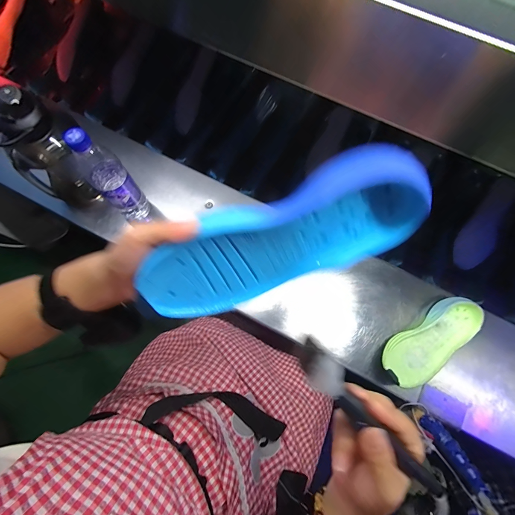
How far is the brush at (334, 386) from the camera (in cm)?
21.2
